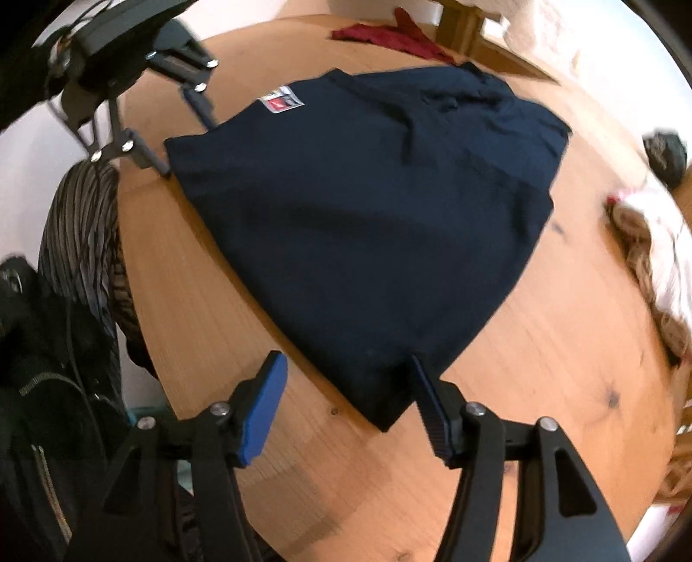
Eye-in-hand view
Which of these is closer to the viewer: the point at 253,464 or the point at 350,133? point at 253,464
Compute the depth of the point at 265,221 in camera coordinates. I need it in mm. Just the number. 151
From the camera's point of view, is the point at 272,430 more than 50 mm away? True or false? true
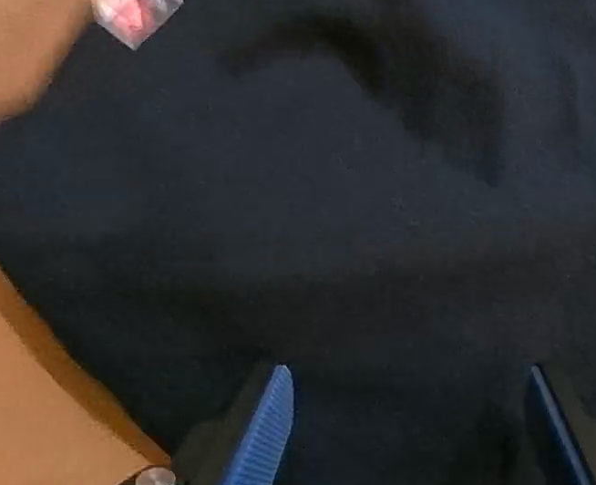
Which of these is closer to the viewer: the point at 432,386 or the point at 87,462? point at 432,386
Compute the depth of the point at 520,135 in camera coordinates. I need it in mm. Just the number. 124
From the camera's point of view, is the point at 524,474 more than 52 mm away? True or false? true
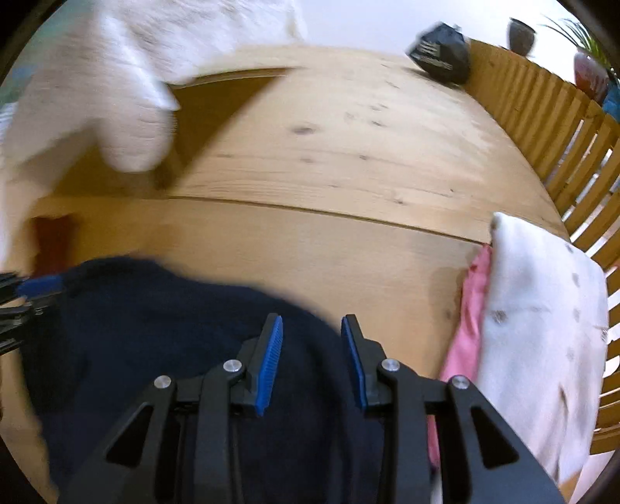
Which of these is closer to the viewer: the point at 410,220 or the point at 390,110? point at 410,220
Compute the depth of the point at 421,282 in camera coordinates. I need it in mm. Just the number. 172
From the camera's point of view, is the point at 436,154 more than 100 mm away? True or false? true
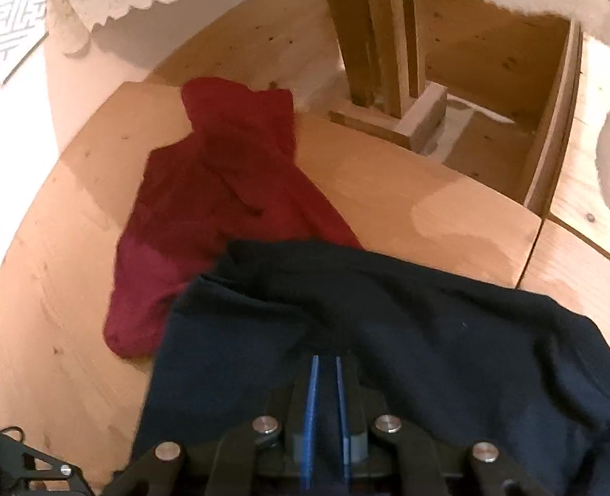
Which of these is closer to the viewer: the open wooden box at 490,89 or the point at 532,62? point at 532,62
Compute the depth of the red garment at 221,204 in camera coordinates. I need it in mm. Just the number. 244
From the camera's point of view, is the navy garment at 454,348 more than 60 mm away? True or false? true
